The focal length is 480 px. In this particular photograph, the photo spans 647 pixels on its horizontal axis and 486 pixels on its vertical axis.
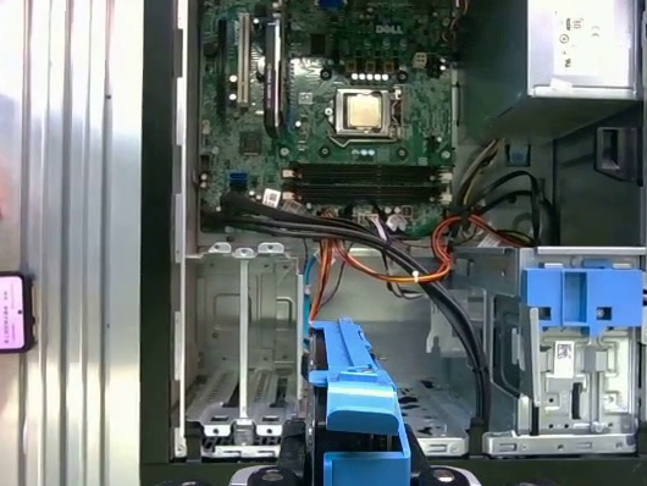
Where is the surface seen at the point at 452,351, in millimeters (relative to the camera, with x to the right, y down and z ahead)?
(114, 96, 427)

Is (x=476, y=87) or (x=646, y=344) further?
(x=476, y=87)

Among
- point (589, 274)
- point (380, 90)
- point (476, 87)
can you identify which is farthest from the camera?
point (380, 90)

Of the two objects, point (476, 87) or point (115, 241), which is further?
point (115, 241)

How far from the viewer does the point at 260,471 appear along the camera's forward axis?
0.359 feet

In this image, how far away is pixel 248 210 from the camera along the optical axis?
0.402m

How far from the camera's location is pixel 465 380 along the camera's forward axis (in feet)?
1.427

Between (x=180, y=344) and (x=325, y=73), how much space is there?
0.294m

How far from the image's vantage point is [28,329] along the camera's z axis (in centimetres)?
45.7

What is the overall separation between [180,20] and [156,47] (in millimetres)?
25

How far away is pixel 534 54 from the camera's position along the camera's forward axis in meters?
0.334

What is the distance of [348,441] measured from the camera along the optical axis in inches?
4.49

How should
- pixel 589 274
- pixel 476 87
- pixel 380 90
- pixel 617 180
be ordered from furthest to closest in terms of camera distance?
1. pixel 380 90
2. pixel 476 87
3. pixel 617 180
4. pixel 589 274

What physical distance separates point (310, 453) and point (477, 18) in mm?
420

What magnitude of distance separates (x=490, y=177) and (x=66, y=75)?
0.432 m

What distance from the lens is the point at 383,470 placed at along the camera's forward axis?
4.34 inches

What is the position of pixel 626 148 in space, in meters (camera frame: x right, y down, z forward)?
(0.211, -0.066, 0.336)

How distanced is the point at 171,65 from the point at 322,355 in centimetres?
23.5

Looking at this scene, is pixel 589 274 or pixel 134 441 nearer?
pixel 589 274

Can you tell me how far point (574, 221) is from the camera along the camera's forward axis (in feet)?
1.444

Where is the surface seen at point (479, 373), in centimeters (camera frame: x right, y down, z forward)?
(11.3, 9.4, 34.7)

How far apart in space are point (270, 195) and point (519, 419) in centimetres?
24.8

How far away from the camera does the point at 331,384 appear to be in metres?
0.124
